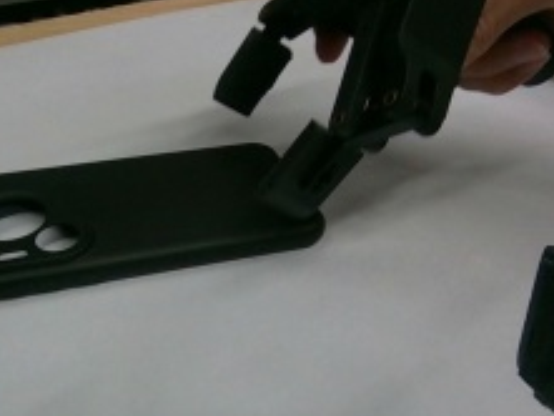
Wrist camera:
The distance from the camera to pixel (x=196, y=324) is 198 mm.
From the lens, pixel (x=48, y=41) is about 402 mm away.
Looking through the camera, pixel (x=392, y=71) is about 190 mm away.
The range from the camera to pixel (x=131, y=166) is 259 mm.
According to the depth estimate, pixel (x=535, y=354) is 90 mm from the camera.
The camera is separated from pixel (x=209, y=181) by 257 mm.
